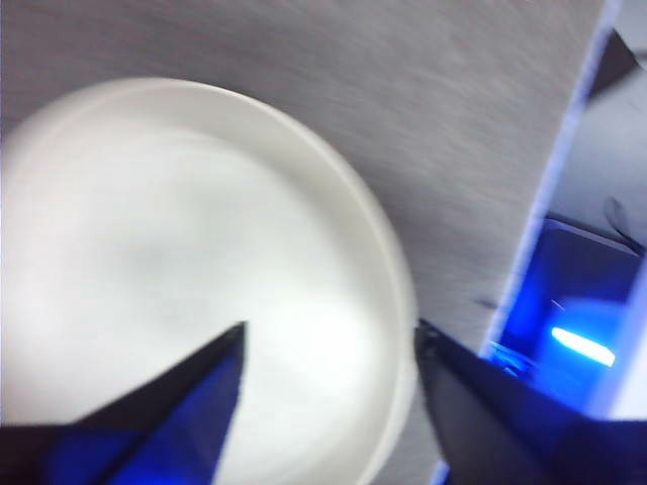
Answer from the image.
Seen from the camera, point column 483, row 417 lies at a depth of 8 cm.
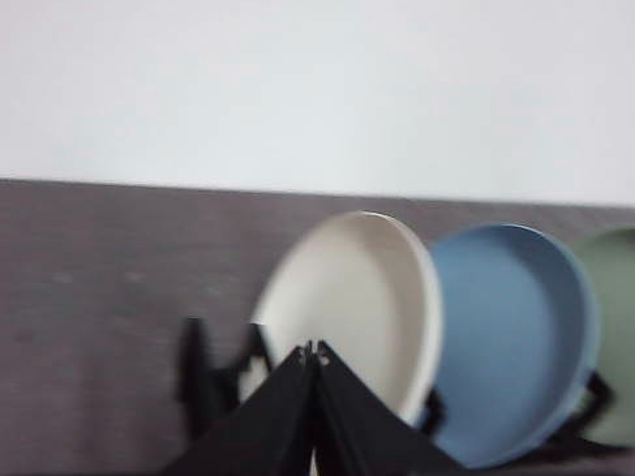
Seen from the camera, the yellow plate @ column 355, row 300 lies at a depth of 45 cm.
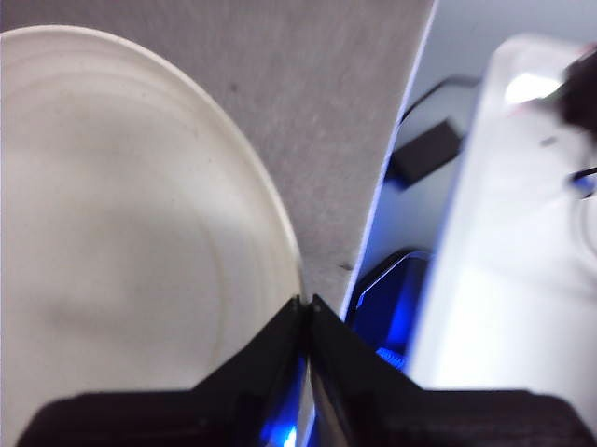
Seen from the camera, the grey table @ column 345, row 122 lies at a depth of 31 cm.
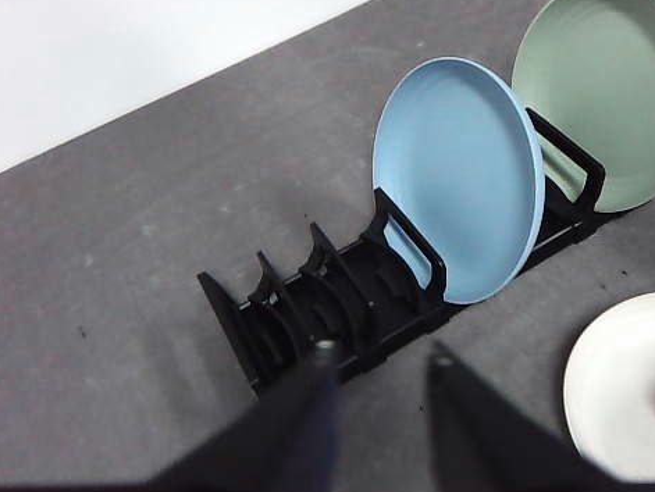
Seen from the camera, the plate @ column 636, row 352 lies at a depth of 49 cm.
